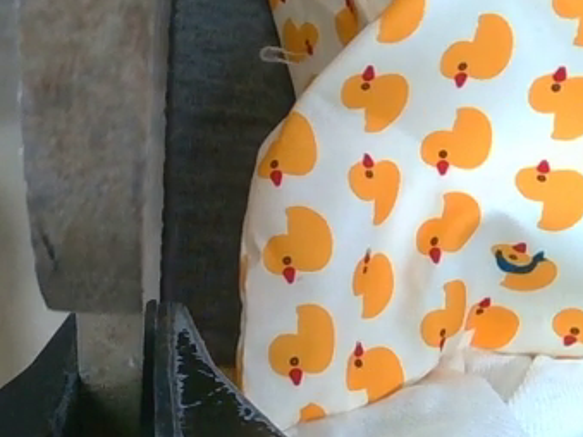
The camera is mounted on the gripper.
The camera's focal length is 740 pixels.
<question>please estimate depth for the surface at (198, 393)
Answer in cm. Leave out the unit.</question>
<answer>9.8</answer>
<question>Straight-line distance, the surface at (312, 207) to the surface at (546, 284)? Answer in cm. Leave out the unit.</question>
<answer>5.8</answer>
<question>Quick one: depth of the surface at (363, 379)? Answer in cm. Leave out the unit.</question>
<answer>17.1</answer>
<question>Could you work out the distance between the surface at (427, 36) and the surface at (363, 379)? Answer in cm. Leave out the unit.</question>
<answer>7.9</answer>
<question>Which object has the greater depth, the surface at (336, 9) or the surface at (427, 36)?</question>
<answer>surface at (336, 9)</answer>
